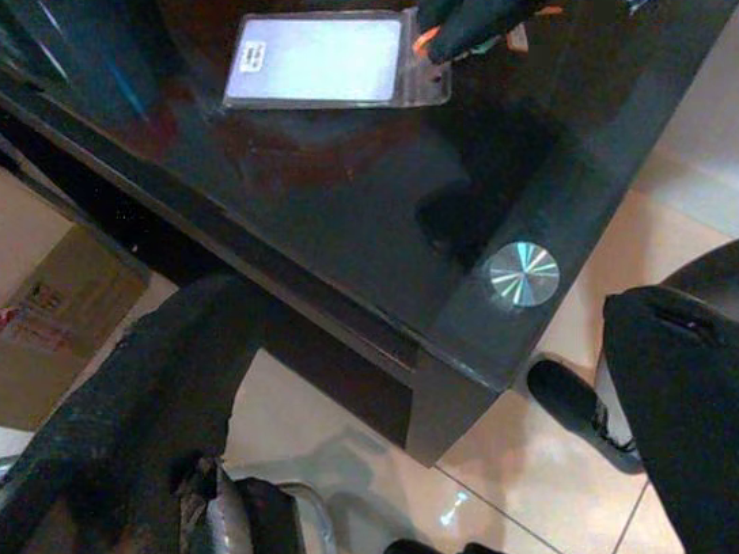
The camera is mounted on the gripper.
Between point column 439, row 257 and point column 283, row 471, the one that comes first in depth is point column 439, row 257.
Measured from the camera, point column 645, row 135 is 9.7 inches away.
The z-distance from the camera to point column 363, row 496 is 28.9 inches.
